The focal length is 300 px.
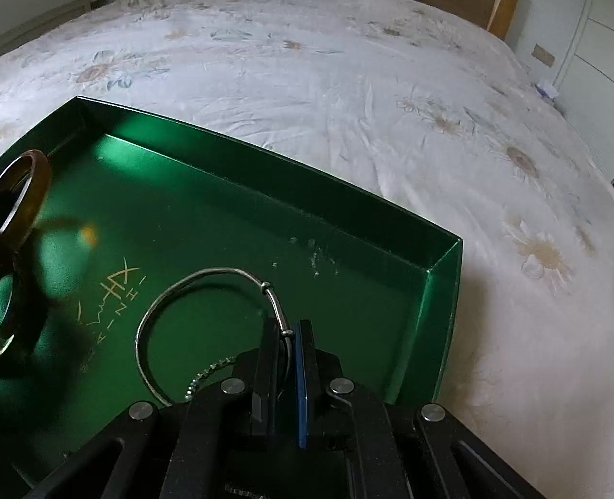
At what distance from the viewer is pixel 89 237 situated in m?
0.137

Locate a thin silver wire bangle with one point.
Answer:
[192, 278]

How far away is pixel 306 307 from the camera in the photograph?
138 mm

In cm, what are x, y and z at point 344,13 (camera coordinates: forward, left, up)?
(70.1, -13.1, 72.9)

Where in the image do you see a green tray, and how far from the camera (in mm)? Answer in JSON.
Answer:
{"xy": [438, 307], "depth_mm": 130}

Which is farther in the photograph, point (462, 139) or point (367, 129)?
point (462, 139)

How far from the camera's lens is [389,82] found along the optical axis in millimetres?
326

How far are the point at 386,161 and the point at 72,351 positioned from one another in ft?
0.764

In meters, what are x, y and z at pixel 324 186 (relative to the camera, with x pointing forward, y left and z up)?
(0.150, -0.009, 0.032)

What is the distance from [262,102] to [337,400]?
246mm

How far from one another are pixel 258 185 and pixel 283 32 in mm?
438

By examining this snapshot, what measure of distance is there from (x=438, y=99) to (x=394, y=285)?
1.004 ft

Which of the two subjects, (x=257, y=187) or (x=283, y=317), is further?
(x=257, y=187)

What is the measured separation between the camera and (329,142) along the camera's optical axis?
21.4 cm

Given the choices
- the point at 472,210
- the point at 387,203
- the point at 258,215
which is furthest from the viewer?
the point at 472,210

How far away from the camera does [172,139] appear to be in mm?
166

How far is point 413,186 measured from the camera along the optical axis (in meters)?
0.200

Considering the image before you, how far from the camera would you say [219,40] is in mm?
363

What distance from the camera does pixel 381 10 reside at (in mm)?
769
